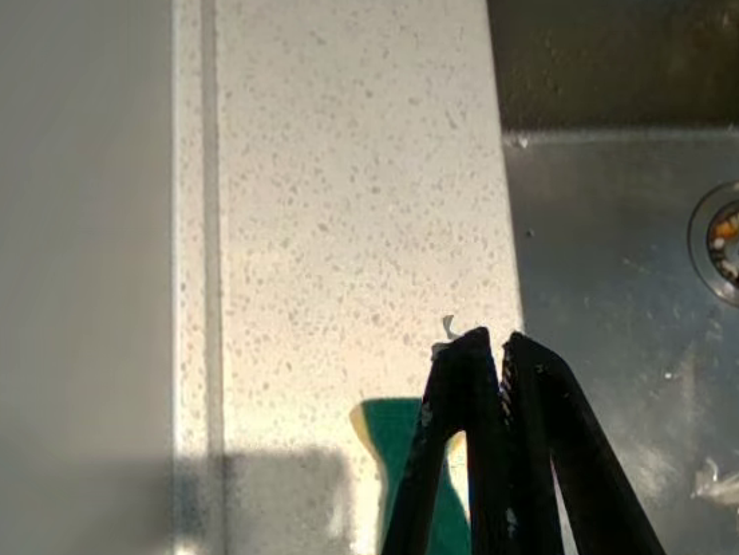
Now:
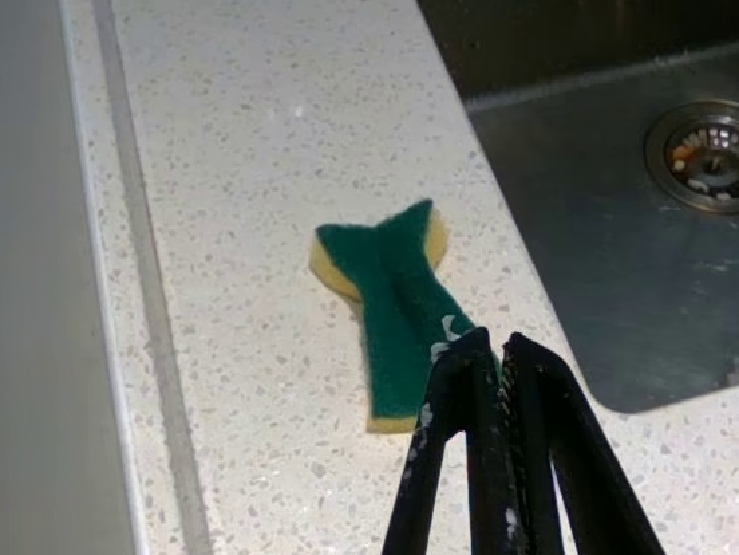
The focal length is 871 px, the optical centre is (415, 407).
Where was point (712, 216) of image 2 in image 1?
[731, 308]
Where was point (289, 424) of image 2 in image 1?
out of view
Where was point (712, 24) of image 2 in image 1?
out of view
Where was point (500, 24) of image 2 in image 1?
[585, 77]
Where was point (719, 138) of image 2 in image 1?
out of view
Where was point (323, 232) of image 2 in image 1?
[367, 402]
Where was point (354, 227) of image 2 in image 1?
[394, 401]
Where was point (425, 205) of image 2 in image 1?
hidden
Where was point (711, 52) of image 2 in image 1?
out of view
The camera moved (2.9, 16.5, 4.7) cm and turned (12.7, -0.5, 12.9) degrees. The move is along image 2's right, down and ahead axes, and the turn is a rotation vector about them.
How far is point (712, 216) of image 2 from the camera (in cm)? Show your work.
Same point in image 1: (731, 308)
Lens distortion: small
Without the rotation = (731, 308) rotated by (-12.7, 0.5, -12.9) degrees = (728, 431)
Disparity in y = 431 - 216 = 215 px
Pixels from centre = 431 - 407 = 24 px
Depth = (focal length * move down - pixels from centre * move ahead) / disparity = (871 * 16.5 - 24 * 4.7) / 215 = (14371.5 - 112.8) / 215 = 14258.7 / 215 = 66.3 cm
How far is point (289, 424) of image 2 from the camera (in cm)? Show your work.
Same point in image 1: out of view, so can't triangulate
Depth by eye: about 34.0 cm
